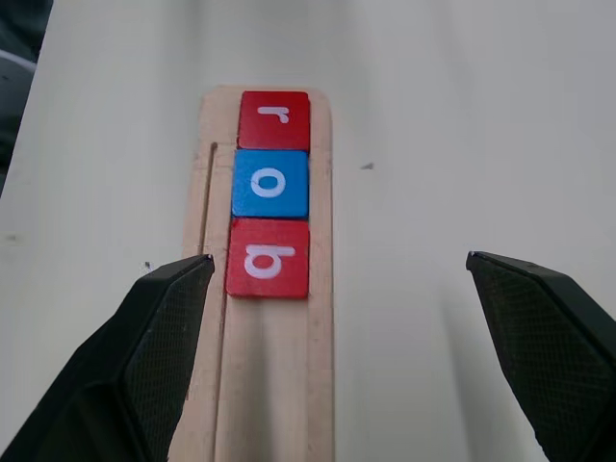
**Question:** What's the depth of pixel [354, 237] in this frame?
A: 15.6 cm B: 7.5 cm
**Answer:** A: 15.6 cm

**Question:** Could you estimate how far pixel [431, 63] is from the camera?
A: 26.5 cm B: 18.9 cm C: 37.2 cm D: 52.1 cm
**Answer:** B: 18.9 cm

**Question:** Need the closer of pixel [416, 321] and pixel [384, 115] to the camera.
A: pixel [416, 321] B: pixel [384, 115]
**Answer:** A: pixel [416, 321]

